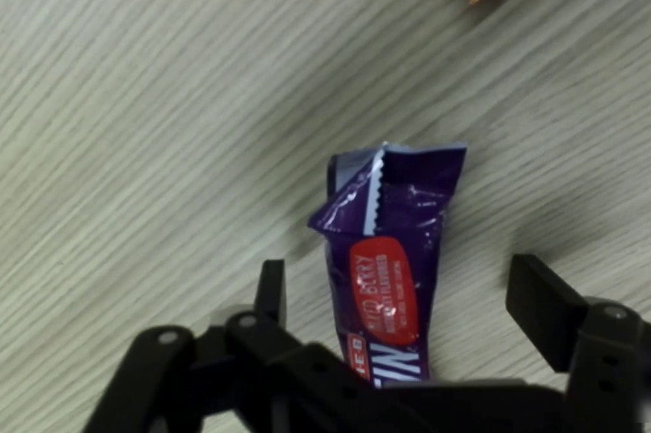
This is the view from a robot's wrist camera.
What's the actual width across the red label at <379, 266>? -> That'd be about 2 cm.
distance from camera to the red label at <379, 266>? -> Estimated at 15 cm.
